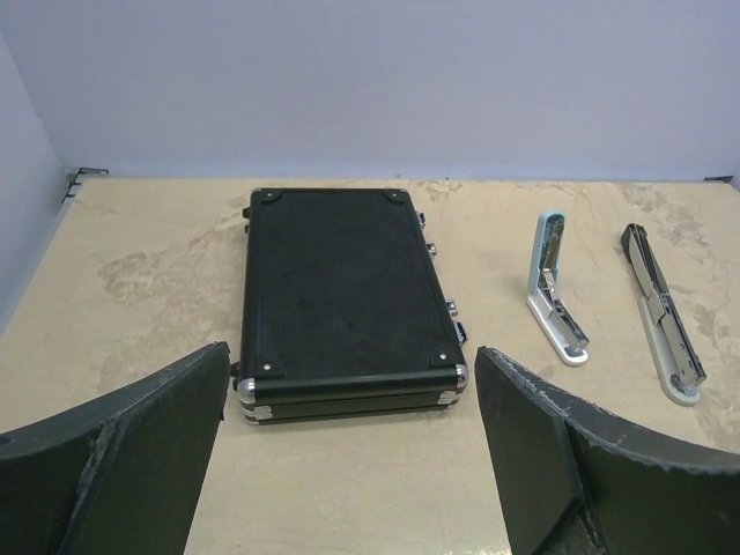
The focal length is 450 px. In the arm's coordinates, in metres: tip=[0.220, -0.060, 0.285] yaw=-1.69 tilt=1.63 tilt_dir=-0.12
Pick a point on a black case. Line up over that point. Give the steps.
Black case: at (350, 334)
Spot straight below the gripper: below the image
Offset right in the image ≈ 0.005 m
Offset up in the image ≈ 0.177 m
Image right, in the arm's axes = (cos(yaw), sin(yaw)) = (cos(-1.69), sin(-1.69)) = (-0.119, -0.993)
Image up, in the arm's axes = (-sin(yaw), cos(yaw)) = (0.993, -0.119)
Move = offset right × image right + offset up × image up = 0.005 × (-0.119, -0.993) + 0.177 × (0.993, -0.119) = (0.175, -0.026) m
New position = tip + move = (0.220, -0.060) + (0.175, -0.026) = (0.395, -0.086) m
Distance to move = √(0.175² + (-0.026)²) = 0.177 m
Lined up before the move (within 0.02 m)? 0.177 ≥ 0.02, so no
